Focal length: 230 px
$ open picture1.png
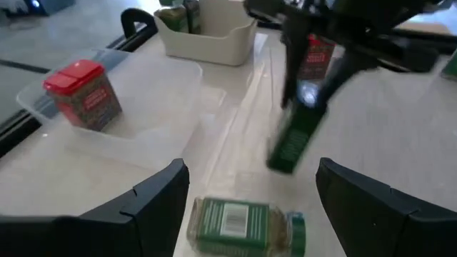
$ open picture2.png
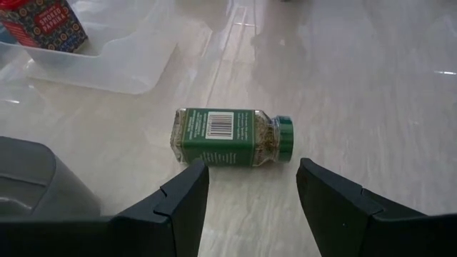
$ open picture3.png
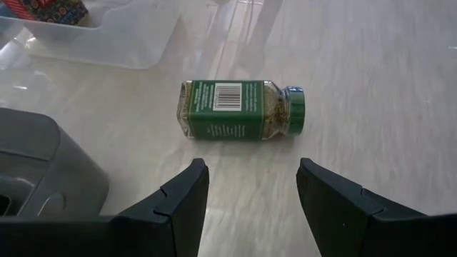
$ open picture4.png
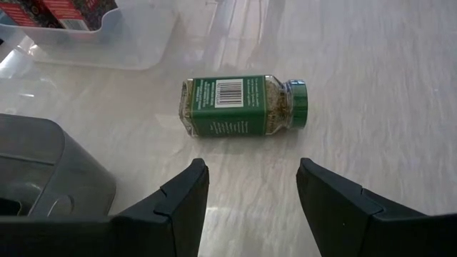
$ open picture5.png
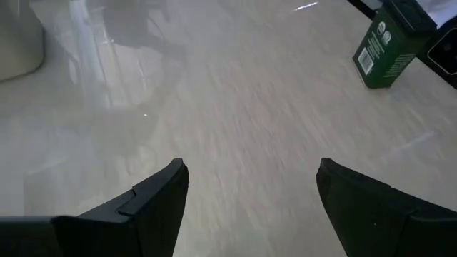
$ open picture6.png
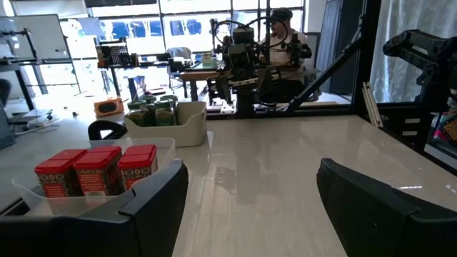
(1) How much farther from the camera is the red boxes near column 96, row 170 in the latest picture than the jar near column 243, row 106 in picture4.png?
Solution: 0.117 meters.
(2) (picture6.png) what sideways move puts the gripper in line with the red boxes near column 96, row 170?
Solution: Left: 0.189 meters.
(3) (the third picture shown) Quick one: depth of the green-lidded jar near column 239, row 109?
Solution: ~0.191 meters.
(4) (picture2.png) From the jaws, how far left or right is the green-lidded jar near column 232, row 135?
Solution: Left: 0.009 meters.
